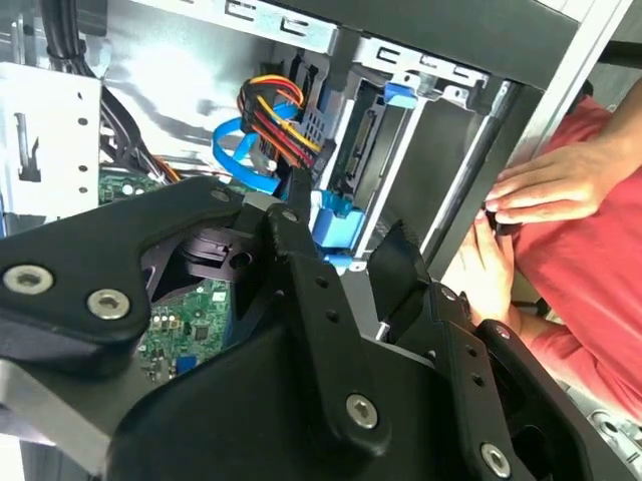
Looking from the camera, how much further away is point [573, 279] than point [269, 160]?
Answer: 36.1 cm.
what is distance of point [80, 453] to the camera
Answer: 5.9 cm.
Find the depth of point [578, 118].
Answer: 72.1 cm.
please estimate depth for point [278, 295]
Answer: 9.2 cm.
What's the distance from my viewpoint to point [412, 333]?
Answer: 10.8 cm.
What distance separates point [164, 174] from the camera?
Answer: 26.9 cm.
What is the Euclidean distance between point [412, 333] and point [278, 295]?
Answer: 4.0 cm.
